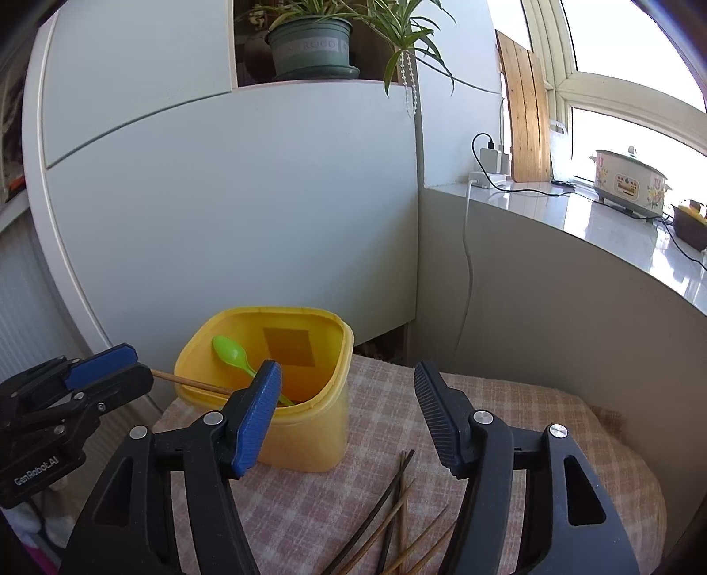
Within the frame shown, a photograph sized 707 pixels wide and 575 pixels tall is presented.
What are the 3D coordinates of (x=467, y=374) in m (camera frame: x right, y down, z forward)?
(0.243, 0.168, 0.510)

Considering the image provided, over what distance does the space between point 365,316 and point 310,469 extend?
1.205ft

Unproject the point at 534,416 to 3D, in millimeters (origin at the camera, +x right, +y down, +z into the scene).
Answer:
(225, 150, 252)

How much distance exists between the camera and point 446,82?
1.268 ft

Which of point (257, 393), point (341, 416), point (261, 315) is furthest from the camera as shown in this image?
point (261, 315)

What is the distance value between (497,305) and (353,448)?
31.7 centimetres

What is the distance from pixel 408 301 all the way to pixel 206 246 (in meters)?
0.44

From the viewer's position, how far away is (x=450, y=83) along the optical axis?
392mm

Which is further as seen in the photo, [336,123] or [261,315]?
[336,123]

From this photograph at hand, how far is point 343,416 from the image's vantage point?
226 mm

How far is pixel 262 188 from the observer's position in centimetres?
35.8

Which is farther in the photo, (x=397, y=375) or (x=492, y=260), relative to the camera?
(x=492, y=260)

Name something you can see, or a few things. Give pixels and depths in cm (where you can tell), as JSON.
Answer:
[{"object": "grey counter", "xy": [575, 266], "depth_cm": 26.0}, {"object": "cooker", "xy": [630, 184]}, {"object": "yellow plastic tub", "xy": [309, 438], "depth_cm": 18.2}, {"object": "white cabinet", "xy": [221, 199], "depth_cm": 33.6}, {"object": "green spoon", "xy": [232, 354], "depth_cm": 24.1}, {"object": "cloth", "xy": [589, 435]}]

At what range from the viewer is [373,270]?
0.52 metres

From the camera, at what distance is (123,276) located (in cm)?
29.9

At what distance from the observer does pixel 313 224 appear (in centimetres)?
42.1

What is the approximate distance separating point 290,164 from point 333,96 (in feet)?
0.42

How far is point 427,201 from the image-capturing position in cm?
48.0
